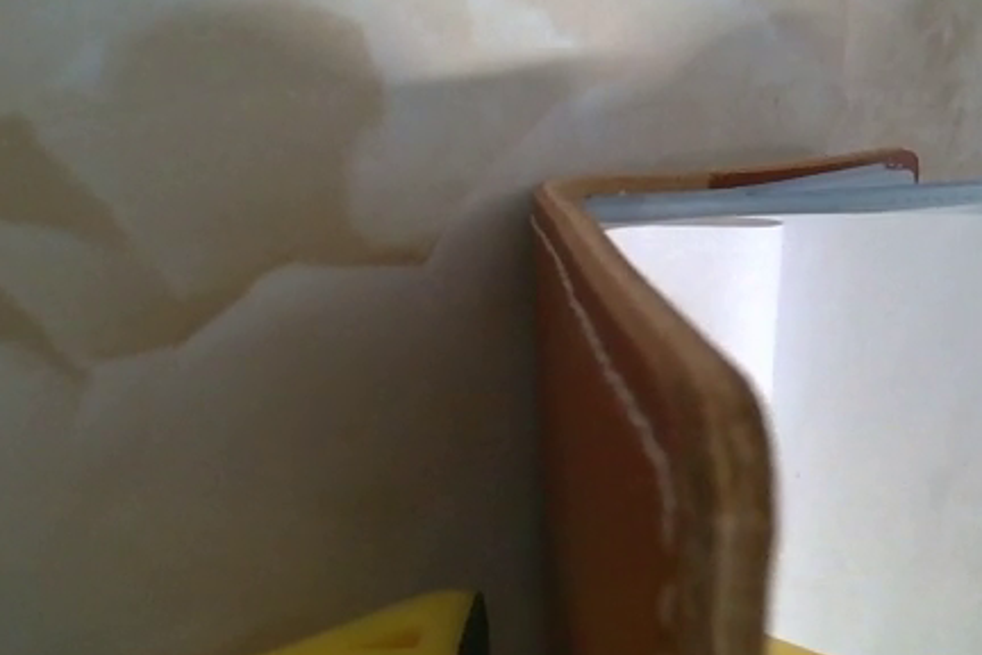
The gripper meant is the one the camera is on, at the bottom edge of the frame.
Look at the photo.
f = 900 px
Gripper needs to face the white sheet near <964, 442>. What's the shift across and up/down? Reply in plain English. Pointing the fingers straight at the white sheet near <964, 442> calls for a shift of 5.5 cm to the right and 0.4 cm up.
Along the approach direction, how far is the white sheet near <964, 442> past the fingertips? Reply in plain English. The gripper's remaining advance to be level with the white sheet near <964, 442> is 2.9 cm.
